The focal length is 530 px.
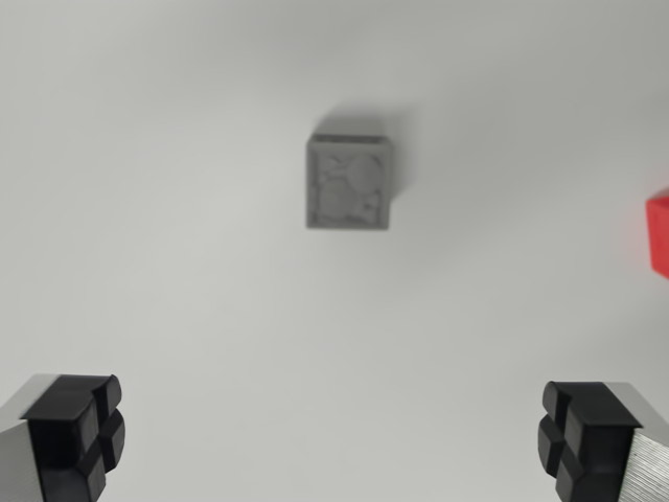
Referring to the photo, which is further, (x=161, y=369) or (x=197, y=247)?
(x=161, y=369)

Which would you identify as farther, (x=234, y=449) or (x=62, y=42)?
(x=234, y=449)

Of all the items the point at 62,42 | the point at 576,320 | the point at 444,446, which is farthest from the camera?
the point at 444,446

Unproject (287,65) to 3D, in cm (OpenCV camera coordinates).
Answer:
(-3.7, -12.7, 36.0)

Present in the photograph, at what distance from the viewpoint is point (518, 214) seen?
1.275 feet

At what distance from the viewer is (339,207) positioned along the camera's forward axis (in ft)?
1.106

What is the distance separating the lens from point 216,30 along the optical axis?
13.96 inches

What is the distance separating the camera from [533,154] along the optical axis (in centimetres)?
37.5

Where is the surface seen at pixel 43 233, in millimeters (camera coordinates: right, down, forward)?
(-224, -14, 399)

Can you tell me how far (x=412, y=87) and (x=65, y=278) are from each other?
29.7 cm

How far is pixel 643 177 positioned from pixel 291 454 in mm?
351

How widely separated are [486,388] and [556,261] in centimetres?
11.7

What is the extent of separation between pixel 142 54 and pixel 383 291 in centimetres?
23.8

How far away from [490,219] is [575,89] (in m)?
0.103

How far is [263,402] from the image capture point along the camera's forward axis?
44.0 centimetres

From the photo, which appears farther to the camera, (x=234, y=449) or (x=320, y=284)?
(x=234, y=449)

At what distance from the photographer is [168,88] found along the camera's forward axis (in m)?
0.366

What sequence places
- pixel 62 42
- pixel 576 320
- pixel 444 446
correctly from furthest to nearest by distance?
pixel 444 446 → pixel 576 320 → pixel 62 42

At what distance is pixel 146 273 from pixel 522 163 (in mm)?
290

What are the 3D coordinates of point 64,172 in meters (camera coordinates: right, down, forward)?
(-0.201, -0.058, 0.385)

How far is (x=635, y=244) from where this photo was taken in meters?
0.393

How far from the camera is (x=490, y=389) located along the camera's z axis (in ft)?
1.421

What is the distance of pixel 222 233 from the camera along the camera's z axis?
1.302ft
